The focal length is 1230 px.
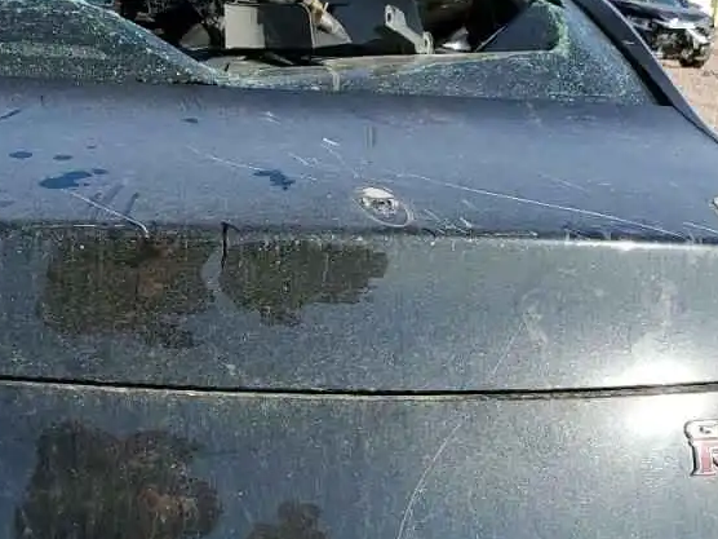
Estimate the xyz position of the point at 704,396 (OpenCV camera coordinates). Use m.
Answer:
(0.41, 0.15, 1.51)

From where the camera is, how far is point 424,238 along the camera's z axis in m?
1.44

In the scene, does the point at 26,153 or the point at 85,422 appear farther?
the point at 26,153

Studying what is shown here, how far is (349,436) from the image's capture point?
4.49 feet

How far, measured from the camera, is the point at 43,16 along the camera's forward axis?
2127mm

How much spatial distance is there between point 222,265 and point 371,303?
0.17 metres

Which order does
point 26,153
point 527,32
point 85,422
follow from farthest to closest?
point 527,32 → point 26,153 → point 85,422

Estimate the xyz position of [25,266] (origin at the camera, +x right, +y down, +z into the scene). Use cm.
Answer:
(-36, 0, 133)

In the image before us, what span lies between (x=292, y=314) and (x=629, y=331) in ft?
1.31

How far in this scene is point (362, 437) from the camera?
1.37m

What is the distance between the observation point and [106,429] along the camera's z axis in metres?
1.32

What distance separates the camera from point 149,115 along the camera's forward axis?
1855mm

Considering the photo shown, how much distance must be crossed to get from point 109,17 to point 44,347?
3.25 feet

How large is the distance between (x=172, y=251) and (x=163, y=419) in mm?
186

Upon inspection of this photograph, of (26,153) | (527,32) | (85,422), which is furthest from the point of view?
(527,32)

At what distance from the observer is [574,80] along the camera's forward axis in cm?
237

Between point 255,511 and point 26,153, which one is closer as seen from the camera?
point 255,511

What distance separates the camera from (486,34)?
122 inches

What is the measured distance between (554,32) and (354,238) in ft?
4.08

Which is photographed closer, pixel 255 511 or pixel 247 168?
pixel 255 511

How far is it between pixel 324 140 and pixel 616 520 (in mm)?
703

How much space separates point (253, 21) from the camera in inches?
107

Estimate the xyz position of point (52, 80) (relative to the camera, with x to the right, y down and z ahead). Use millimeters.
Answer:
(-498, -305, 2006)
